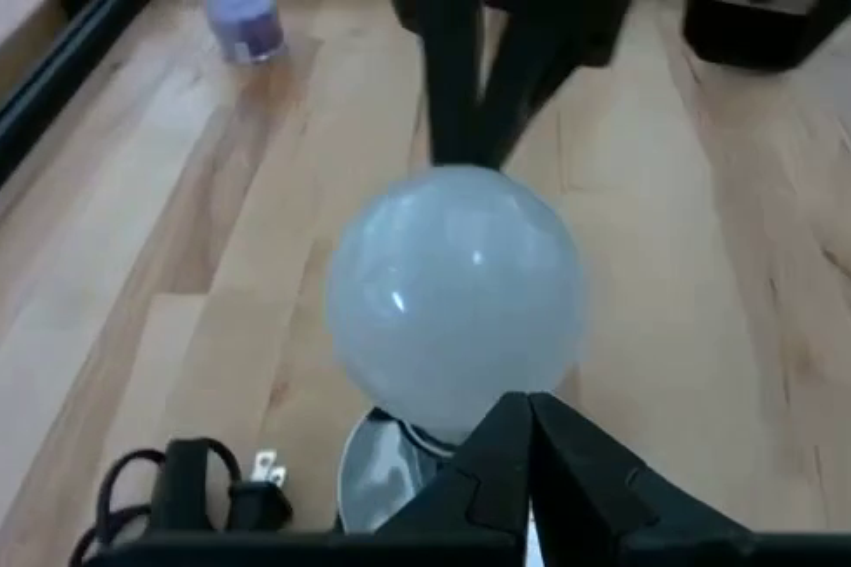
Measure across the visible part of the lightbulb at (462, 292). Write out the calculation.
True size: about 5.9 cm
Edges: (342, 361), (568, 233)
Size in the image = sqrt((568 - 342)^2 + (361 - 233)^2) = 260 px
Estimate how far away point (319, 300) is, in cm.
28.1
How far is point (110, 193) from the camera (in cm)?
32.6
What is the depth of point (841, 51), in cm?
41.7
